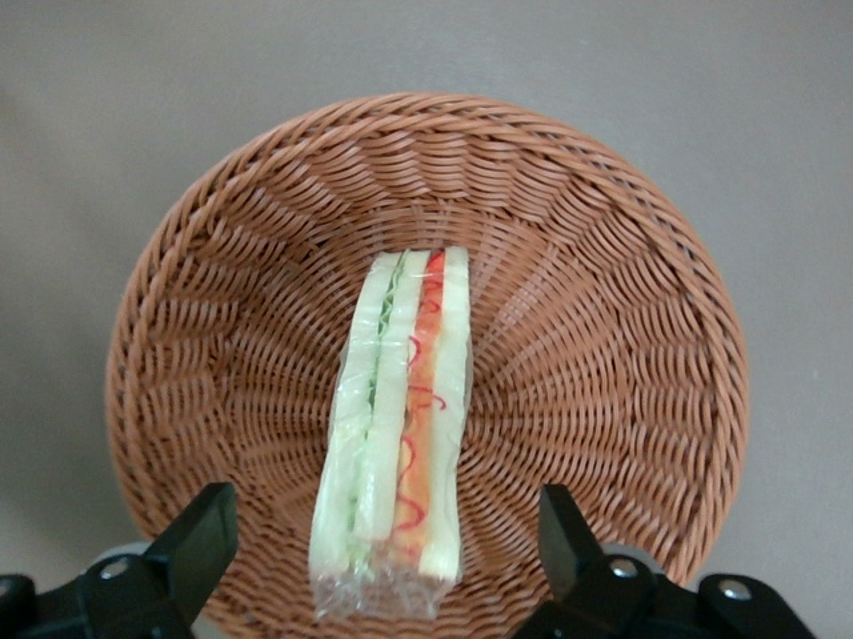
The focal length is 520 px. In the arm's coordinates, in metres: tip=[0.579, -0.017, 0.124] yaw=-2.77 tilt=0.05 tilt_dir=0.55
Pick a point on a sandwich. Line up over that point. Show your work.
Sandwich: pixel (397, 429)
Going straight down, the gripper lands at: (395, 474)
Gap right in the image ≈ 0.000 m
Gap up in the image ≈ 0.010 m
Image right, in the arm's axes = (cos(yaw), sin(yaw)) = (cos(-2.77), sin(-2.77)) = (-0.932, -0.363)
Image up, in the arm's axes = (-sin(yaw), cos(yaw)) = (0.363, -0.932)
Move = gap right × image right + gap up × image up = 0.000 × (-0.932, -0.363) + 0.010 × (0.363, -0.932) = (0.004, -0.009) m
New position = tip + move = (0.579, -0.017) + (0.004, -0.009) = (0.583, -0.026) m
Length of the move = √(0.004² + (-0.009)²) = 0.010 m
Lined up before the move (within 0.02 m)? 0.010 < 0.02, so yes
